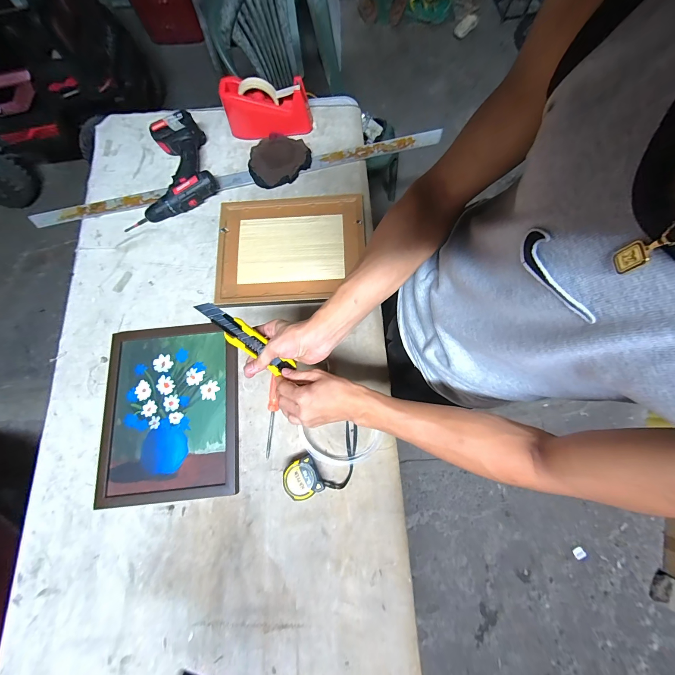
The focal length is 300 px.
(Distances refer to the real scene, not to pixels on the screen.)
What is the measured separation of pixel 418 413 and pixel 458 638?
1338mm

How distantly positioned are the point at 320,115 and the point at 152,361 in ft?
2.421

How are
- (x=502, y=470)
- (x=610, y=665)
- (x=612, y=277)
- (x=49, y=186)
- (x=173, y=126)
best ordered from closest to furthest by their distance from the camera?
(x=612, y=277) → (x=502, y=470) → (x=173, y=126) → (x=610, y=665) → (x=49, y=186)

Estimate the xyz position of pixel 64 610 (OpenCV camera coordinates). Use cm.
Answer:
(-47.5, 47.4, 51.4)

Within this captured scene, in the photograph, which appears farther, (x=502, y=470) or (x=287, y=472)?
(x=287, y=472)

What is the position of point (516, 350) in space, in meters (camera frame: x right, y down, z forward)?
(0.165, 0.012, 0.272)

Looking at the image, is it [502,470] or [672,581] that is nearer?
[502,470]

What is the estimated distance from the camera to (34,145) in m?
1.468

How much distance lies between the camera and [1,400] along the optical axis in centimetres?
134.5

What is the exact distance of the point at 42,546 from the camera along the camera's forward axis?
1.769ft

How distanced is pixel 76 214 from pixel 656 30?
0.999 meters

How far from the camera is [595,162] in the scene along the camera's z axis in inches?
6.71

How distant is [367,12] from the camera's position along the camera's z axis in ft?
6.470

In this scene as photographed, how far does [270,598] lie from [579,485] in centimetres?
53.5

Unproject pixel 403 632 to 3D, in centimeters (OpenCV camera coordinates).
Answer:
(11.3, 50.4, 50.4)

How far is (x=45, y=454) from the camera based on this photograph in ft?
1.912

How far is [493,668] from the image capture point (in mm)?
1106

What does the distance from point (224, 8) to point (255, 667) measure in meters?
1.479

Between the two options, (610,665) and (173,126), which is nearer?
(173,126)

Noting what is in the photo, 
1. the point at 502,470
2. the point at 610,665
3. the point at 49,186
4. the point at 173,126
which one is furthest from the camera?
the point at 49,186

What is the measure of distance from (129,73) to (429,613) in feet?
8.798

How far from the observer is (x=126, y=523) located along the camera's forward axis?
0.552m

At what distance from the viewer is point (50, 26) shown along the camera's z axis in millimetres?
1118
